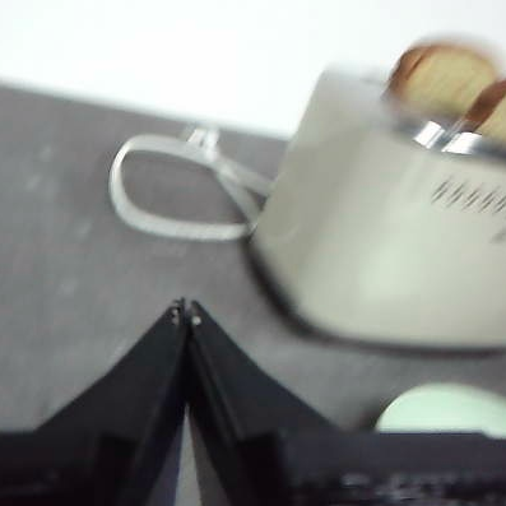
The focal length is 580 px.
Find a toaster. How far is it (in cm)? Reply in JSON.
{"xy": [407, 231], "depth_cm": 39.6}
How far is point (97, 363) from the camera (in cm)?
36.7
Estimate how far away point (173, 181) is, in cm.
65.9
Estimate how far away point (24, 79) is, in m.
0.776
